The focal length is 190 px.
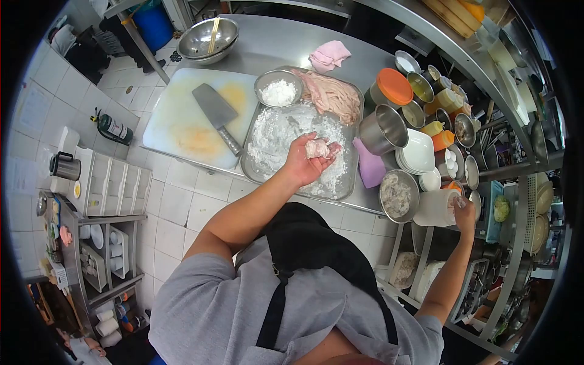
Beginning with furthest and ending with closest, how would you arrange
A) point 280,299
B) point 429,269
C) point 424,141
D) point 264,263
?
point 429,269 > point 424,141 > point 264,263 > point 280,299

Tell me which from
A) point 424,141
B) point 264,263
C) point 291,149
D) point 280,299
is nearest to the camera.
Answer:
point 280,299

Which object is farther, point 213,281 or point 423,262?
point 423,262

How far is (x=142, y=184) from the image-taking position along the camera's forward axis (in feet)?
4.066

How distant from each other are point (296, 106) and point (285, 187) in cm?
33.8

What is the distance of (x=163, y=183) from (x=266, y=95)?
1.320 metres

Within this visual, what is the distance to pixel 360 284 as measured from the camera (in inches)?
10.79

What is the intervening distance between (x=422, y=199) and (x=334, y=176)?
12.82 inches

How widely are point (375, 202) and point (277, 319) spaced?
1.752ft

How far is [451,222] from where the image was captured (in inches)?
16.96

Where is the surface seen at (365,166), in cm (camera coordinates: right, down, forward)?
(24.2, -4.5, 58.4)

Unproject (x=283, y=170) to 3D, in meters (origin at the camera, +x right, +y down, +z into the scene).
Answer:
(-0.018, -0.021, 0.404)

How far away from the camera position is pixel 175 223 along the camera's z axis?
51.57 inches

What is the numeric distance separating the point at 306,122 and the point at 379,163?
28.5 centimetres

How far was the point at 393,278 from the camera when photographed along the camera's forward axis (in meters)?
1.110

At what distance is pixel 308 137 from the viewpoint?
0.415m

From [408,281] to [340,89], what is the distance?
5.198ft

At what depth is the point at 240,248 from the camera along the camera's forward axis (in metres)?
0.364

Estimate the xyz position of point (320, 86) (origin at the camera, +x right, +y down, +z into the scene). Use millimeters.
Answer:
(97, -324, 582)

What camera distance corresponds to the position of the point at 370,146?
0.561m

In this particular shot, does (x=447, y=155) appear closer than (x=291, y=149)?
No

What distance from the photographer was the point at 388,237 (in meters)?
1.448

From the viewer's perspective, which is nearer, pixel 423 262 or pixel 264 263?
pixel 264 263
